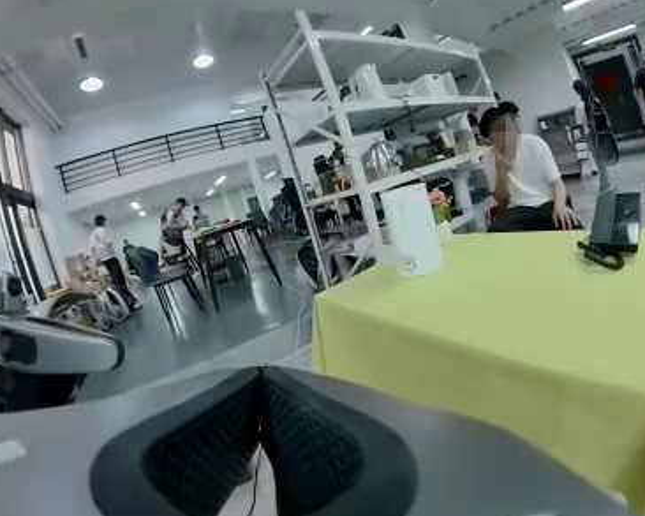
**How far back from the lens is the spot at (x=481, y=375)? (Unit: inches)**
16.2 inches.

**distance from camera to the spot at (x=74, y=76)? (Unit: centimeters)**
336.4 centimeters.

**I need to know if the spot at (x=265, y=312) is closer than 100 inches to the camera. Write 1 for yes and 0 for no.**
1

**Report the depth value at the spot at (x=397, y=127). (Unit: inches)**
89.6 inches.

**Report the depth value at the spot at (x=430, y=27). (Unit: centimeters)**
277.0 centimeters.

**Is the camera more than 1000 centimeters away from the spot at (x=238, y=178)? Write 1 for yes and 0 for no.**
0

